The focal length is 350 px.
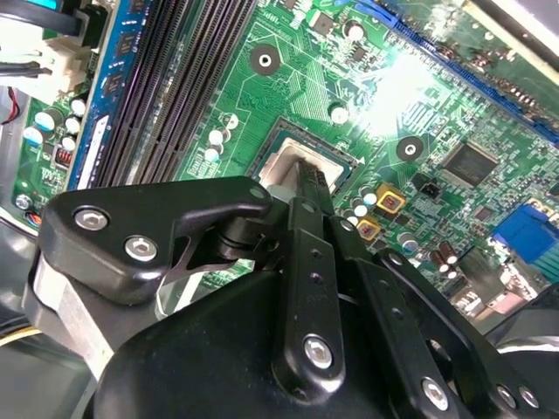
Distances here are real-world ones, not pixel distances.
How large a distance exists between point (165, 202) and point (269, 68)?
0.08 metres

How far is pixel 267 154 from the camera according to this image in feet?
0.52

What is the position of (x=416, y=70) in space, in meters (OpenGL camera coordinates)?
(0.056, 0.056, -0.140)

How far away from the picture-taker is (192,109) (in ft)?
0.48

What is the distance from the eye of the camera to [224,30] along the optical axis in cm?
13.1

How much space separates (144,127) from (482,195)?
163 millimetres

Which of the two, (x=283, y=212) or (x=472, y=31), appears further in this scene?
(x=283, y=212)

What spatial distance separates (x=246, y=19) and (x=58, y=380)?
0.805 feet

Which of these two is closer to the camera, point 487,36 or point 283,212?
point 487,36

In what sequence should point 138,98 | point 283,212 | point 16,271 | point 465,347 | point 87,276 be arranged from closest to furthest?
point 87,276
point 465,347
point 283,212
point 138,98
point 16,271

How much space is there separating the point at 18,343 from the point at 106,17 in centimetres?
21.9

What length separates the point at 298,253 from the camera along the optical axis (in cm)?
8.9

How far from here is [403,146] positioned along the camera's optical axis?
156 millimetres

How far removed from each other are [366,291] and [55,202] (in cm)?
7.5

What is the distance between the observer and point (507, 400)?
0.08 metres

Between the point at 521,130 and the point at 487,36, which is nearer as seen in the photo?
the point at 487,36

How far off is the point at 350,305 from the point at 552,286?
9.3 cm

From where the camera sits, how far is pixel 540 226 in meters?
0.16

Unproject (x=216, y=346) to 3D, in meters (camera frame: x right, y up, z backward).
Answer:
(-0.011, -0.025, -0.061)

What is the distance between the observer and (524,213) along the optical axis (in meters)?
0.17

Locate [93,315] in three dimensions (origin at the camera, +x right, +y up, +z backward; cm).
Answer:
(-3.5, -2.0, -6.4)

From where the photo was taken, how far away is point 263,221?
0.357ft

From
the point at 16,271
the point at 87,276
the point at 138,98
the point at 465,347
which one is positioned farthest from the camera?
the point at 16,271
